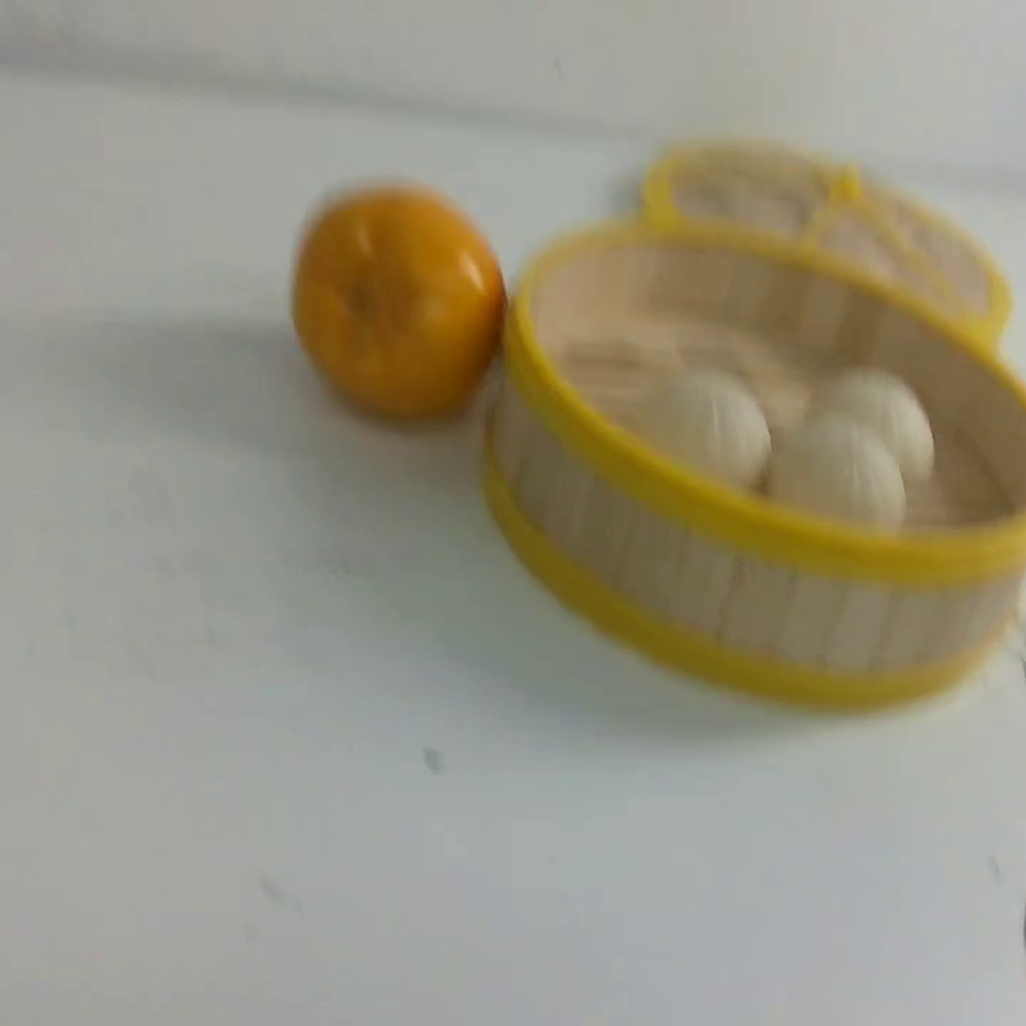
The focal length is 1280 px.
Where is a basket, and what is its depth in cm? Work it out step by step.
Position in the image: (821, 614)
Edge pixels: (504, 363), (1021, 575)
Apparent span = √((1021 - 504)² + (575 - 363)²) = 559 px
True span ≈ 19.8 cm
Distance = focal length · true span / apparent span = 1280 · 19.8 / 559 = 45.3 cm
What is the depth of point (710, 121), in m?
0.845
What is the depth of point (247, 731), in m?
0.373
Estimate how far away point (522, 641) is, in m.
0.435
